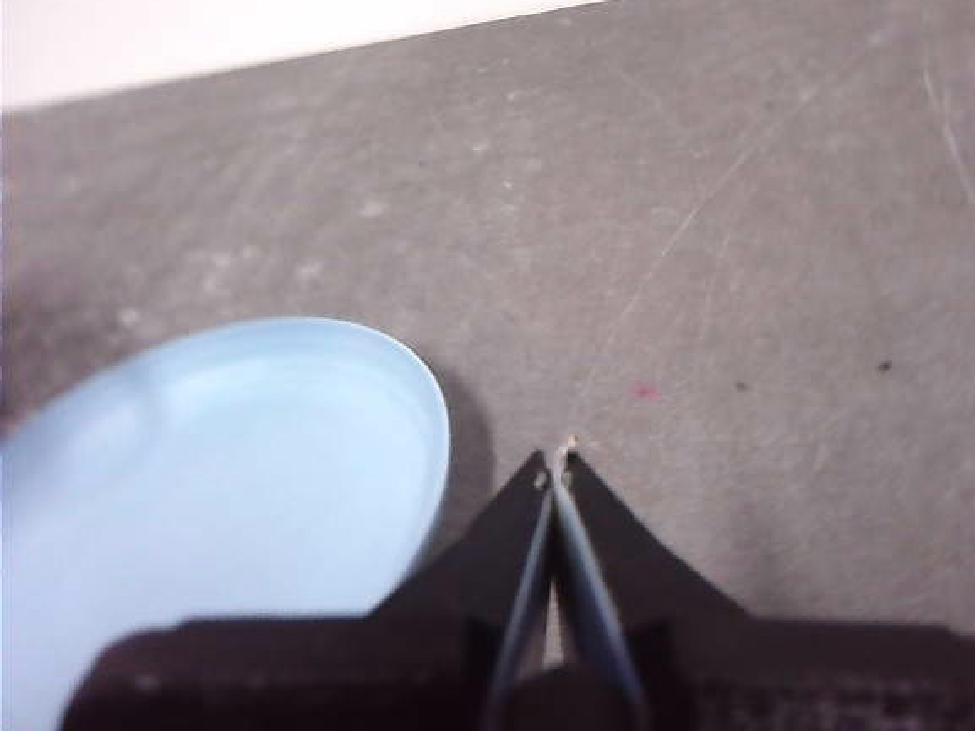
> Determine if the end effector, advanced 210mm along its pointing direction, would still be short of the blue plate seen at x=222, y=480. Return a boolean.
false
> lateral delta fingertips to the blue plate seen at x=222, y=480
13.1cm to the left
